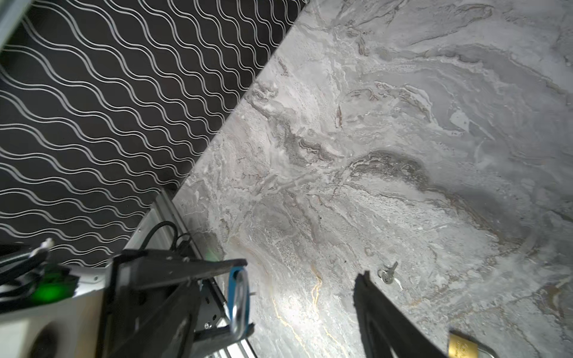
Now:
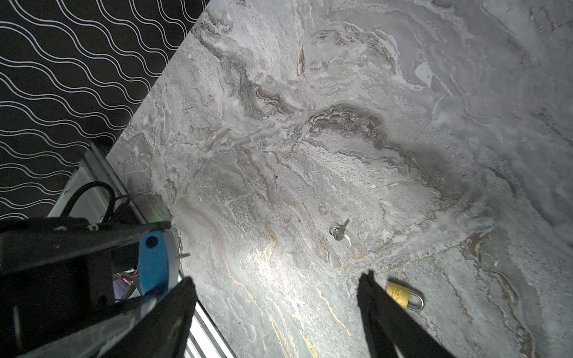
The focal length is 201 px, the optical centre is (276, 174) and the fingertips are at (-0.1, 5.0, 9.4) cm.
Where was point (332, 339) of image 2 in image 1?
out of view
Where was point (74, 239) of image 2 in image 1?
[180, 267]
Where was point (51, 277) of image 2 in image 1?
[155, 299]
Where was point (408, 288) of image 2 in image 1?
[476, 343]
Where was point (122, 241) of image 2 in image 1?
[213, 272]
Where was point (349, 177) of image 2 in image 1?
[393, 219]
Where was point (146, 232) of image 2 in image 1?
[231, 266]
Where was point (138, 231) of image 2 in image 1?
[225, 265]
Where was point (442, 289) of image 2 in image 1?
[519, 348]
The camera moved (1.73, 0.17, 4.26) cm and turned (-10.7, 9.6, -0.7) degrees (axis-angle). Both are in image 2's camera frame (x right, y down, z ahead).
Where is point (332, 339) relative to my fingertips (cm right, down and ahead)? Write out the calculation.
Same point in image 1: out of view, so can't triangulate
Estimated depth ~ 26.9 cm
Right of the camera ~ 7.6 cm
Down from the camera ~ 20.9 cm
Offset = (right, down, depth) - fingertips = (7.6, 20.9, 26.9) - (-0.1, 5.0, 9.4) = (7.7, 15.9, 17.5) cm
Between the fingers? no
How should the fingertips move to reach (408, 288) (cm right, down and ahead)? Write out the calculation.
Same point in image 1: (476, 343)
Lens distortion: small, but non-square pixels can throw off triangulation
Estimated depth ~ 25.1 cm
Right of the camera ~ 16.6 cm
Down from the camera ~ 13.4 cm
Offset = (right, down, depth) - fingertips = (16.6, 13.4, 25.1) - (-0.1, 5.0, 9.4) = (16.7, 8.4, 15.7) cm
Between the fingers? no
